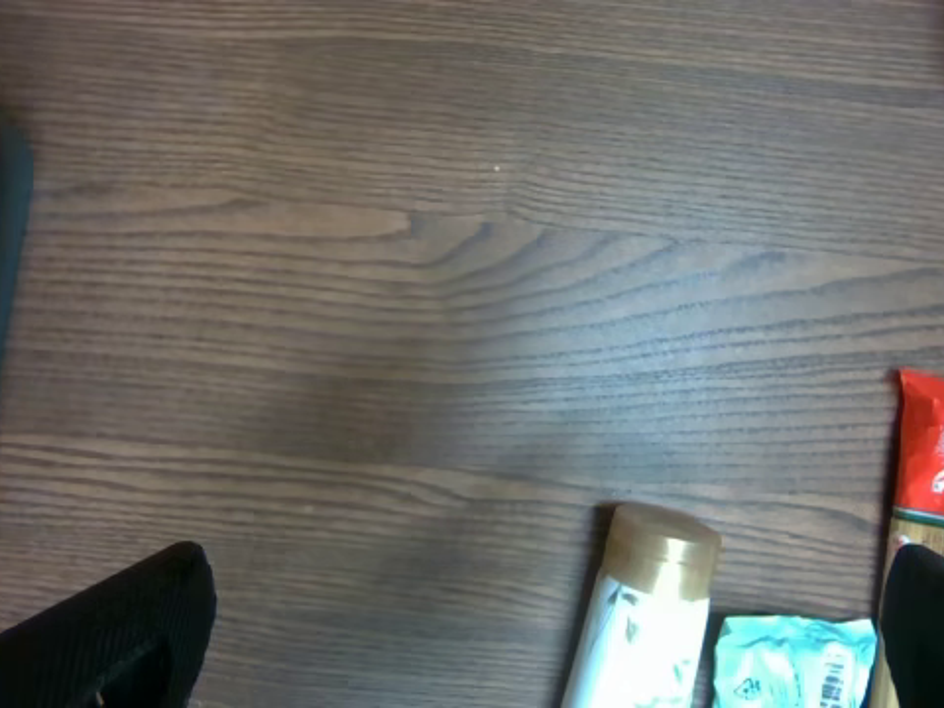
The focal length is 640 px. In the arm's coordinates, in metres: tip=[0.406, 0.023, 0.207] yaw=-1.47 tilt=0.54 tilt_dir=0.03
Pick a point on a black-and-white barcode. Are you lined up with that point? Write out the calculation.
Black-and-white barcode: at (836, 669)
Spot straight below the gripper: (516, 462)
Gap right in the image ≈ 0.145 m
Gap up in the image ≈ -0.090 m
Image right, in the arm's axes = (cos(yaw), sin(yaw)) = (cos(-1.47), sin(-1.47)) = (0.101, -0.995)
Image up, in the arm's axes = (-sin(yaw), cos(yaw)) = (0.995, 0.101)
Move = gap right × image right + gap up × image up = 0.145 × (0.101, -0.995) + (-0.090) × (0.995, 0.101) = (-0.075, -0.153) m
Target = tip + move = (0.406, 0.023) + (-0.075, -0.153) = (0.331, -0.130) m
Length of the move = √((-0.075)² + (-0.153)²) = 0.170 m
Lined up (within 0.02 m)? 0.170 ≥ 0.02, so no
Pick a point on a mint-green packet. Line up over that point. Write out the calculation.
Mint-green packet: at (793, 659)
Spot straight below the gripper: (516, 462)
Gap right in the image ≈ 0.124 m
Gap up in the image ≈ -0.084 m
Image right, in the arm's axes = (cos(yaw), sin(yaw)) = (cos(-1.47), sin(-1.47)) = (0.101, -0.995)
Image up, in the arm's axes = (-sin(yaw), cos(yaw)) = (0.995, 0.101)
Move = gap right × image right + gap up × image up = 0.124 × (0.101, -0.995) + (-0.084) × (0.995, 0.101) = (-0.071, -0.132) m
Target = tip + move = (0.406, 0.023) + (-0.071, -0.132) = (0.335, -0.109) m
Length of the move = √((-0.071)² + (-0.132)²) = 0.150 m
Lined up to begin with (within 0.02 m)? 0.150 ≥ 0.02, so no
